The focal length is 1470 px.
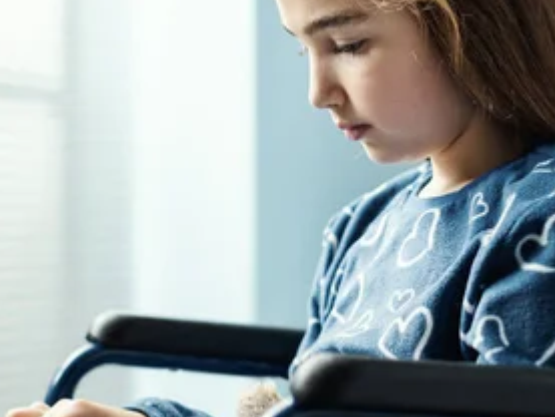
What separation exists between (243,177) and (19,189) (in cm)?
55

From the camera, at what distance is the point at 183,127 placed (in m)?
2.93

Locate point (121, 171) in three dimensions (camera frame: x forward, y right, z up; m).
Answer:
(2.85, -0.30, 0.07)

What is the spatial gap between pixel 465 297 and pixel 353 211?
1.18ft

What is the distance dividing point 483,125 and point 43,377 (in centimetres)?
149

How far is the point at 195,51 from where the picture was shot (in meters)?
2.93

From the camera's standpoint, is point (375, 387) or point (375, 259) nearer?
point (375, 387)

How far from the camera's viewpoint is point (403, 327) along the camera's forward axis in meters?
1.15

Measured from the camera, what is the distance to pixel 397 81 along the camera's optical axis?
118cm

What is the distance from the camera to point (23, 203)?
8.31ft

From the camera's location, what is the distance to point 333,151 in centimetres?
307

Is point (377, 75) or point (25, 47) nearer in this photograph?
point (377, 75)

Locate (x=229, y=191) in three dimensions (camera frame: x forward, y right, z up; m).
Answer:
(2.93, -0.10, 0.03)

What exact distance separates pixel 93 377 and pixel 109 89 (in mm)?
544

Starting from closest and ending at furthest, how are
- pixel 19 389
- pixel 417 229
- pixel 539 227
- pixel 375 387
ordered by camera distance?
pixel 375 387
pixel 539 227
pixel 417 229
pixel 19 389

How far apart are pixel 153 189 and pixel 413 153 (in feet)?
5.67

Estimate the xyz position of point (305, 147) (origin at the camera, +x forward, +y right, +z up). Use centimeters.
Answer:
(301, 6, 13)

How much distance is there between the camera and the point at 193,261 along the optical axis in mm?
2928

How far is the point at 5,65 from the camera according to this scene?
97.1 inches

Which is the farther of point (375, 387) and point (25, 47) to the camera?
point (25, 47)

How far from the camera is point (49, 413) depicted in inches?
46.3

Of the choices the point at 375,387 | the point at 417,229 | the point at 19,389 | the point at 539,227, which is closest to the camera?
the point at 375,387

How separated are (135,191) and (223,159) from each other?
186 mm
